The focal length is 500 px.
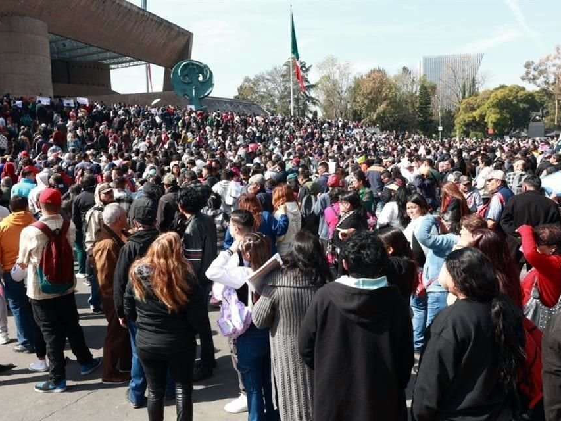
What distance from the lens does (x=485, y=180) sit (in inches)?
362

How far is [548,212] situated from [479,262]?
12.8 ft

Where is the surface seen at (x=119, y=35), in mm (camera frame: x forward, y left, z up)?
(37822, 12208, 13231)

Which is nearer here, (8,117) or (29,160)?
(29,160)

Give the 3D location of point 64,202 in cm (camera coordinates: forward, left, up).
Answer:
(756, 328, 11)

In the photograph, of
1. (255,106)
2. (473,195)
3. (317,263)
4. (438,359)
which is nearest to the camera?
(438,359)

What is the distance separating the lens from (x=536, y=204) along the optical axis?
18.8 feet

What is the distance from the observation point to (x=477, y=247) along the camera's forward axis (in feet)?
10.8

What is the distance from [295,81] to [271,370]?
7625 cm

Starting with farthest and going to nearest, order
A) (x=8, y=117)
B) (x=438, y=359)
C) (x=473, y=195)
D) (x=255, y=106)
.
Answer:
(x=255, y=106) > (x=8, y=117) > (x=473, y=195) > (x=438, y=359)

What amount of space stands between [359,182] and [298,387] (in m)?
4.87

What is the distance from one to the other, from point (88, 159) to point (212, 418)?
871 cm

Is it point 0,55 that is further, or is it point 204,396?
point 0,55

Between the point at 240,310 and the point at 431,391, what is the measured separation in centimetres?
151

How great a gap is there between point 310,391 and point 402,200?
12.2ft

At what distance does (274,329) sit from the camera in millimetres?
3199

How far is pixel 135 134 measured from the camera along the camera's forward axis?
20098 mm

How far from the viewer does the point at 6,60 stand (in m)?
28.5

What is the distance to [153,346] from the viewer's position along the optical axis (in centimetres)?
342

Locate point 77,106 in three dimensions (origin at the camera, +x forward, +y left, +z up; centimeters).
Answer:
(2234, 909, 464)

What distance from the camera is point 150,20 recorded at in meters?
39.8

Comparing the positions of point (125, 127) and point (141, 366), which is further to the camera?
point (125, 127)

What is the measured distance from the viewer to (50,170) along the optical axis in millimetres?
9538
